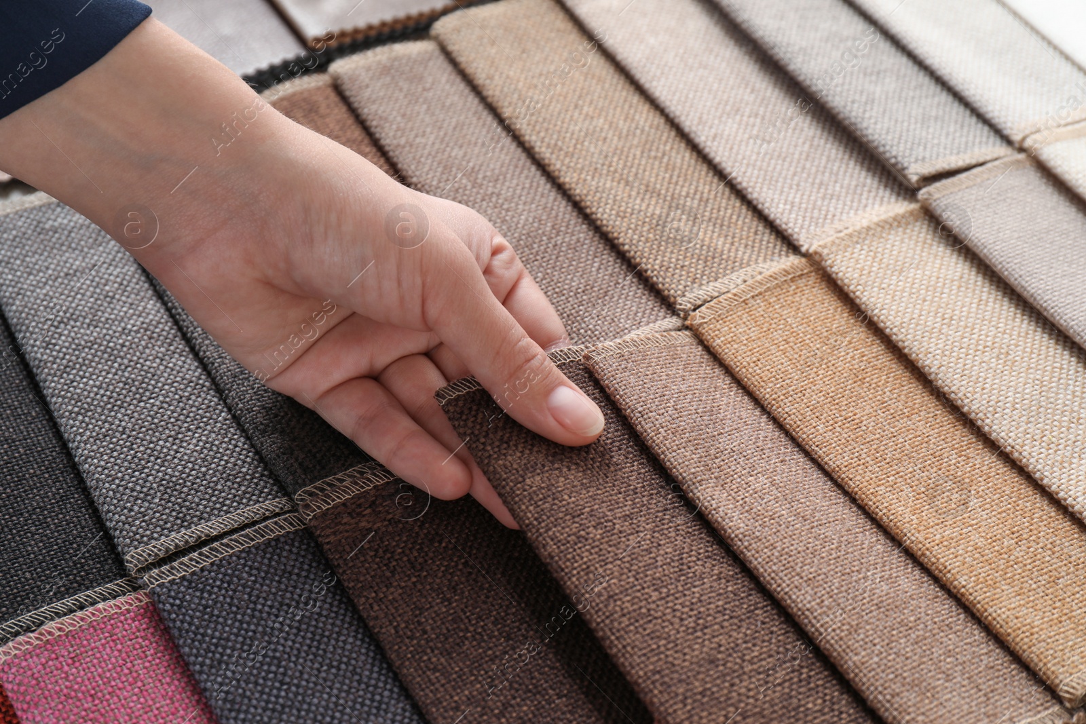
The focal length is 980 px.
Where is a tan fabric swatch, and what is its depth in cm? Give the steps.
Position in the image: (493, 184)
Endpoints: (360, 53), (637, 327)
Apparent span = √((637 - 360)² + (327 - 53)²) = 390 px
Real span ≈ 14.0 cm
Depth = focal length · real span / apparent span = 980 · 14.0 / 390 = 35.2 cm
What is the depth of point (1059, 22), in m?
0.366
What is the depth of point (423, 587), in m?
0.277
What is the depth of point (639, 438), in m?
0.289
